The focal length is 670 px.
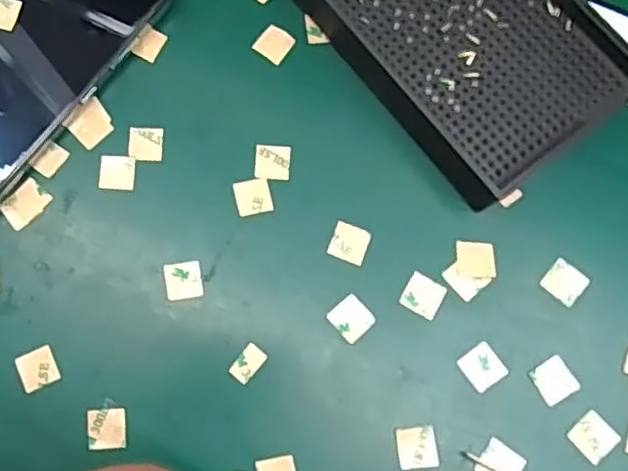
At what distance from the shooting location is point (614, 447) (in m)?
0.300

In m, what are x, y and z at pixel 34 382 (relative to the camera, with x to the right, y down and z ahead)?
(-0.116, 0.062, 0.267)

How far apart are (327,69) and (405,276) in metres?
0.100

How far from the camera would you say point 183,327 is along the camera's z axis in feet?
0.924

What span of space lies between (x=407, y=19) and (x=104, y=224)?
164mm

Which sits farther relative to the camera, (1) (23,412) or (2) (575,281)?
(2) (575,281)

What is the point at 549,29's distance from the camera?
1.038ft

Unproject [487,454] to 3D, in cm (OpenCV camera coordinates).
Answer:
(6.7, 8.7, 29.2)

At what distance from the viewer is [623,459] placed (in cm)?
30.1

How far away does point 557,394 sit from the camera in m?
0.300

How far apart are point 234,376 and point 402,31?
0.553ft

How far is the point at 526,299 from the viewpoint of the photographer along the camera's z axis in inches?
12.06

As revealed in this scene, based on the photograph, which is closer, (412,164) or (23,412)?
(23,412)

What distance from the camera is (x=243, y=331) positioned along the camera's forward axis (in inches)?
11.24

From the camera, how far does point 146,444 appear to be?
0.272 meters

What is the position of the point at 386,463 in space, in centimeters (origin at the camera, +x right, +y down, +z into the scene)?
(2.7, 9.1, 28.6)

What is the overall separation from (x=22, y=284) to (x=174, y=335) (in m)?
0.070

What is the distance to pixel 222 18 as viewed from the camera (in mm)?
310

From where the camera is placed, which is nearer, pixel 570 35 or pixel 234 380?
pixel 234 380

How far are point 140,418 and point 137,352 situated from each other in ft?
0.087

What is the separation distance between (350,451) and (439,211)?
0.357 ft
